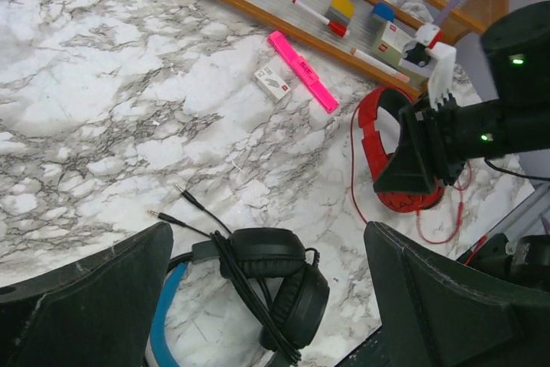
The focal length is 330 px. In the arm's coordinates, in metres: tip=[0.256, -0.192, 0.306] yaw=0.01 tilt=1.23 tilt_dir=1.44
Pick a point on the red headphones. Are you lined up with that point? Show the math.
Red headphones: pixel (387, 97)
Spot straight below the gripper: (192, 275)
Offset right in the image ~ 0.247 m
Offset up in the image ~ 0.252 m
Image right, in the arm's axes = (cos(yaw), sin(yaw)) = (cos(0.01), sin(0.01)) = (1.000, 0.010)
Image up, in the arm's axes = (-sin(yaw), cos(yaw)) = (-0.010, 1.000)
Move = offset right * image right + offset up * image up = 0.247 * (1.000, 0.010) + 0.252 * (-0.010, 1.000) = (0.244, 0.254) m
Target = tip + move = (0.256, -0.192) + (0.244, 0.254) = (0.500, 0.062) m
Length of the move = sqrt(0.244**2 + 0.254**2) = 0.352 m
Lined up (within 0.02 m)? 0.352 >= 0.02, so no
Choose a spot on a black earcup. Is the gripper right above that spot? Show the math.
Black earcup: pixel (300, 301)
Spot straight below the gripper: (192, 275)
Offset right in the image ~ 0.100 m
Offset up in the image ~ -0.031 m
Image right, in the arm's axes = (cos(yaw), sin(yaw)) = (cos(0.01), sin(0.01)) = (1.000, 0.010)
Image up, in the arm's axes = (-sin(yaw), cos(yaw)) = (-0.010, 1.000)
Move = offset right * image right + offset up * image up = 0.100 * (1.000, 0.010) + (-0.031) * (-0.010, 1.000) = (0.100, -0.030) m
Target = tip + move = (0.256, -0.192) + (0.100, -0.030) = (0.356, -0.222) m
Length of the move = sqrt(0.100**2 + (-0.030)**2) = 0.104 m
Lined up (within 0.02 m)? 0.104 >= 0.02, so no
